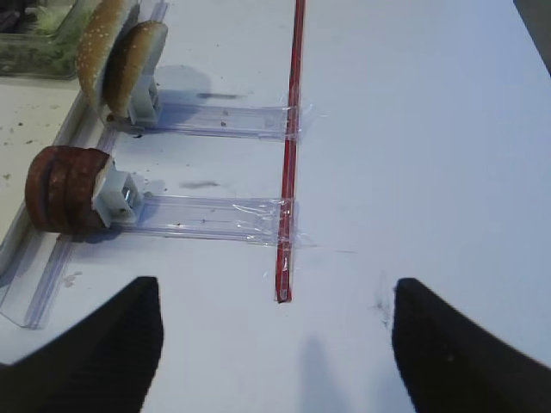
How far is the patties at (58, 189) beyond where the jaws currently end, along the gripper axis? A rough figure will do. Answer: About 6 in.
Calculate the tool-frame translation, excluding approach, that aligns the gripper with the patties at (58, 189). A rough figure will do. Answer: Left 6 in, then down 1 in.
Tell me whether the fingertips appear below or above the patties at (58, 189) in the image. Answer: Below.
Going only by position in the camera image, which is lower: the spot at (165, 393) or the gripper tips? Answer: The spot at (165, 393).
